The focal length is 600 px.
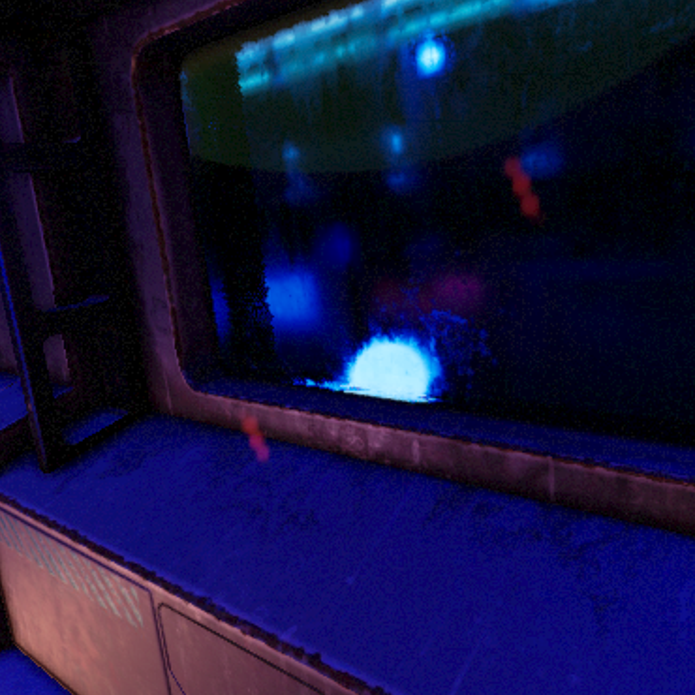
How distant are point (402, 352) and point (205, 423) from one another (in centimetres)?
82

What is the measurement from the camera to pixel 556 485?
1339 millimetres

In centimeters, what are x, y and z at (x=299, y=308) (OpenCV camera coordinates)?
(-15, -13, 197)

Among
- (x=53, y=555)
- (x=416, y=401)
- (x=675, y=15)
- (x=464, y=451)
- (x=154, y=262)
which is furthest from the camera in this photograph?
(x=154, y=262)

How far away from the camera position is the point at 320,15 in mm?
1644

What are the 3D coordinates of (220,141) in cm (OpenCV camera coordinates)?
(-42, -69, 202)

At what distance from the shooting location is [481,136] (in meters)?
1.43

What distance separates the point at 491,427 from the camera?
1.51 metres

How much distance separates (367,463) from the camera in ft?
5.53

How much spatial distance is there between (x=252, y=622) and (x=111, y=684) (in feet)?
2.76

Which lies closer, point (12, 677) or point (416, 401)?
point (416, 401)

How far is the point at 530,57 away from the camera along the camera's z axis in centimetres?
131

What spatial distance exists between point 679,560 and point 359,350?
101cm

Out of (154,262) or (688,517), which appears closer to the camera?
(688,517)

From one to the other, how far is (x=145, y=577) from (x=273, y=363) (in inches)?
32.2

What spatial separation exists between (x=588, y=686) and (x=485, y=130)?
1.17m

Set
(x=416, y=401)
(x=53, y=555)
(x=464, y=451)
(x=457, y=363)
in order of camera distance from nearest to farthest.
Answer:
(x=464, y=451)
(x=457, y=363)
(x=416, y=401)
(x=53, y=555)

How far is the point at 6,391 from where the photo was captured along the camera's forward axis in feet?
8.69

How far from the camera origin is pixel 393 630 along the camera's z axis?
1188mm

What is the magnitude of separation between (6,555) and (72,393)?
2.05 ft

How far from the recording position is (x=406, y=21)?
148 centimetres

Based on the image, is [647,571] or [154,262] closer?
[647,571]

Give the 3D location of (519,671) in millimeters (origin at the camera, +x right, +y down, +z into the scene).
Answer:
(298, 557, 1041)
